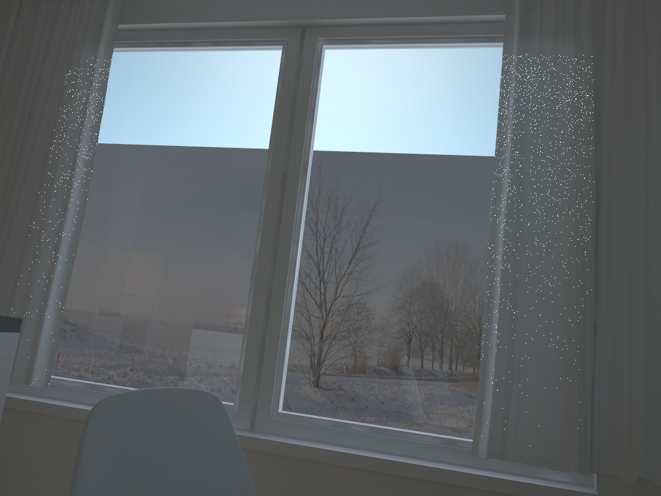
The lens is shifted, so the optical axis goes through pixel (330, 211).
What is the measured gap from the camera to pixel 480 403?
218cm

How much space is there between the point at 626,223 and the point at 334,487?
1.54 m

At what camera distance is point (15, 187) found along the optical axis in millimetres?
2829

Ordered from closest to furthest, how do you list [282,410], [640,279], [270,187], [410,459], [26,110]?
[640,279] < [410,459] < [282,410] < [270,187] < [26,110]

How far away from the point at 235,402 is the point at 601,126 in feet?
6.36

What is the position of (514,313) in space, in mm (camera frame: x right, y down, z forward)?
(717, 395, 2223)

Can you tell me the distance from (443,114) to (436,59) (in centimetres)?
28

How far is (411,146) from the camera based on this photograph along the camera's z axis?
261cm

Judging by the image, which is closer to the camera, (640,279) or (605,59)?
(640,279)

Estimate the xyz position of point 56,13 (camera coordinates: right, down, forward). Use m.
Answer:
(-1.49, -1.08, 3.11)

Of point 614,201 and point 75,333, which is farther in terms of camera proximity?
point 75,333

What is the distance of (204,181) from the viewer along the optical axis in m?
2.82

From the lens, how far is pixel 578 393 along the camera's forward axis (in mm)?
2027

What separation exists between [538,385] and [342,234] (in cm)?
102

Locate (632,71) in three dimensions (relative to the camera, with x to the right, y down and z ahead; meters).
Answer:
(1.22, -0.57, 2.31)

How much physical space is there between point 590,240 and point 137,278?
2.04 m

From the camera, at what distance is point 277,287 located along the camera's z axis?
258cm

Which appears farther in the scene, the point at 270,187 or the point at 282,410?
the point at 270,187

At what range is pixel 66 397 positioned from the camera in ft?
8.85

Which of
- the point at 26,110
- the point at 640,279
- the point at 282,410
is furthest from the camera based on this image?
the point at 26,110

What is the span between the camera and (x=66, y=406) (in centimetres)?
257

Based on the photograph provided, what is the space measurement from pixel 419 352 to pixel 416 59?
1.35 meters

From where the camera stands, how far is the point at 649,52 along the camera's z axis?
2326 millimetres
